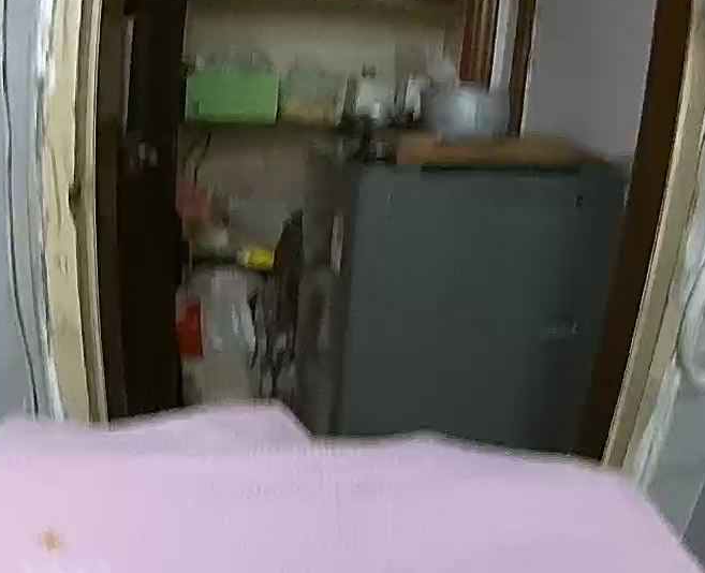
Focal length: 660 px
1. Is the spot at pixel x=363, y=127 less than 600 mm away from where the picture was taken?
No
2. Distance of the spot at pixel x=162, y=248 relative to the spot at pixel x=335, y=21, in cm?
I'd say 90 cm.
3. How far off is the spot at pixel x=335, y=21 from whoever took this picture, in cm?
Roughly 187 cm from the viewpoint.
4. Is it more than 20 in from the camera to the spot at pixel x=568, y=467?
No
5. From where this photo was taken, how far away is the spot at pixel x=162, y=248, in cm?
Roughly 145 cm from the viewpoint.
